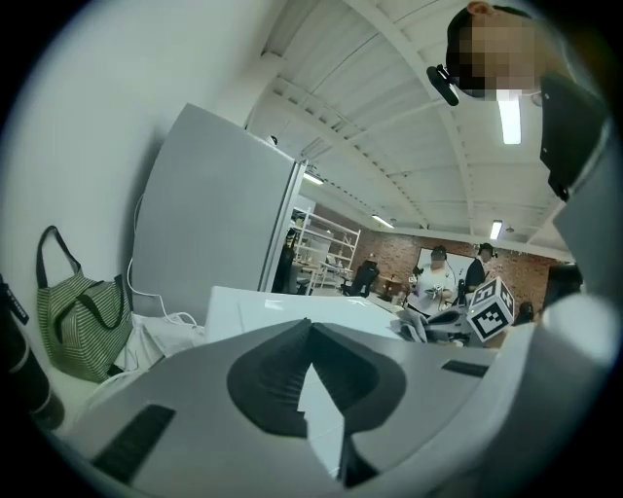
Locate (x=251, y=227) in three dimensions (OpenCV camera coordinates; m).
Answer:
(-0.264, -0.094, 0.639)

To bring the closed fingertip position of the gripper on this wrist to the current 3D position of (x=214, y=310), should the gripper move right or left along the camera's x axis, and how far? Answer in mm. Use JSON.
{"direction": "left", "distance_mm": 160}

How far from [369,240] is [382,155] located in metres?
3.565

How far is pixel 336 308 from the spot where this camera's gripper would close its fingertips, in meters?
0.296

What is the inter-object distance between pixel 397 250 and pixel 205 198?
18.670ft

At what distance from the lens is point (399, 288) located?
15.273ft

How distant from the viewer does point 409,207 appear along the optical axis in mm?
3801

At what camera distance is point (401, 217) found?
4690 millimetres

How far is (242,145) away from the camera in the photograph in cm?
52.5

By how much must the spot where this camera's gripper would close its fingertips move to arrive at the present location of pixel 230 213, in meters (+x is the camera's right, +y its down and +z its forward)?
(-0.343, -0.198, 0.459)

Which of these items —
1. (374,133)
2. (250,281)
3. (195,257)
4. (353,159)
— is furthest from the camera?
(353,159)

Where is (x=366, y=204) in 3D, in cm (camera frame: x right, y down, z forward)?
(200.0, -151.8, 488.0)

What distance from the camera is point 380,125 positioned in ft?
5.264

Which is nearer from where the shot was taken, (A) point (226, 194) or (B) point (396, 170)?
(A) point (226, 194)

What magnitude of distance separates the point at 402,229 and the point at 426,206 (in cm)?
137.8

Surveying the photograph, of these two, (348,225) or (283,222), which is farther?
(348,225)

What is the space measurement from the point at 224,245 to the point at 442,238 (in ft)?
20.082

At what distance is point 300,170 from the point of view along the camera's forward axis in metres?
0.709

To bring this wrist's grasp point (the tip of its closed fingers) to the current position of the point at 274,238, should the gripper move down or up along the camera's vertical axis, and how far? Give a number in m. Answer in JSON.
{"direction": "up", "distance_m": 0.097}

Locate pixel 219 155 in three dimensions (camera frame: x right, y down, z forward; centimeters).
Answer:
(-36.3, -37.4, 48.0)

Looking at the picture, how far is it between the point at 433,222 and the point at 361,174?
141.65 inches

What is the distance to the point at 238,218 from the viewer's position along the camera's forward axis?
59.7 centimetres

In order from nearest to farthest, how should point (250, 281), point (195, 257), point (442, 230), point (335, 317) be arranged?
1. point (335, 317)
2. point (195, 257)
3. point (250, 281)
4. point (442, 230)

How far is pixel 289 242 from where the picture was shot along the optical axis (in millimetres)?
1967

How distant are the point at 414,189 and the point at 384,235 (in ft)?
7.894

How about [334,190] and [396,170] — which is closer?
[396,170]

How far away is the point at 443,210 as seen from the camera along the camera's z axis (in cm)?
336.3
